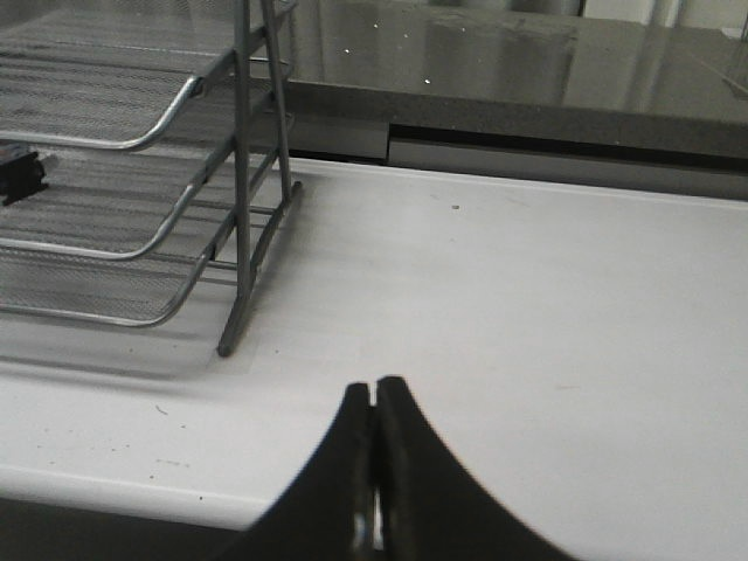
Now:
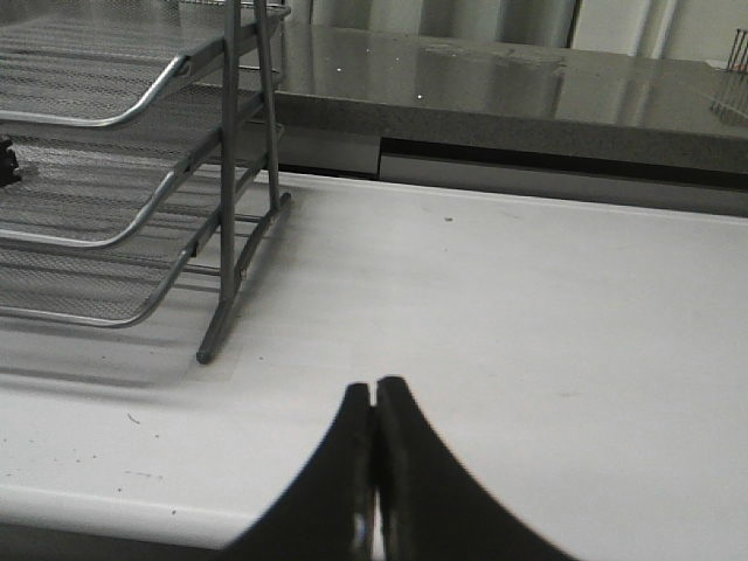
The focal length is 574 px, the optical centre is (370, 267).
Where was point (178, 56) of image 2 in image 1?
[192, 76]
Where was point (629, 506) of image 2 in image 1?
[614, 492]
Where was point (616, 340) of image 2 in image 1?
[612, 330]
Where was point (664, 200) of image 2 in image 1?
[669, 183]
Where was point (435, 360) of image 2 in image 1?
[439, 352]
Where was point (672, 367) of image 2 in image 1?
[664, 357]
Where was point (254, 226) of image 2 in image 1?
[268, 217]
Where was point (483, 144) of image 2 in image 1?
[490, 129]
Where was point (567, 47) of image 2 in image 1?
[579, 15]
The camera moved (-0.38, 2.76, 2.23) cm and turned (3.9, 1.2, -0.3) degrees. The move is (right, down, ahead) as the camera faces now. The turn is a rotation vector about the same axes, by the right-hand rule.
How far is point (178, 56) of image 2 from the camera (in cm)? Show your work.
Same point in image 1: (192, 76)
Lens distortion: small
Corrected for the turn = (192, 76) rotated by (-3.9, -1.2, 0.3) degrees = (183, 116)
Disparity in y = 116 − 56 = 60 px
Pixels from centre = 116 − 267 = -151 px
Depth = (focal length × move down − pixels from centre × move ahead) ÷ disparity = (574 × 2.76 − (-151) × 2.23) ÷ 60 = (1584.24 − (-336.73)) ÷ 60 = 1920.97 ÷ 60 = 32.0 cm
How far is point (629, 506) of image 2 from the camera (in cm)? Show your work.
Same point in image 1: (614, 492)
Lens distortion: small
Corrected for the turn = (614, 492) rotated by (-3.9, -1.2, 0.3) degrees = (606, 537)
Disparity in y = 537 − 506 = 31 px
Pixels from centre = 537 − 267 = 270 px
Depth = (focal length × move down − pixels from centre × move ahead) ÷ disparity = (574 × 2.76 − 270 × 2.23) ÷ 31 = (1584.24 − 602.1) ÷ 31 = 982.14 ÷ 31 = 31.7 cm
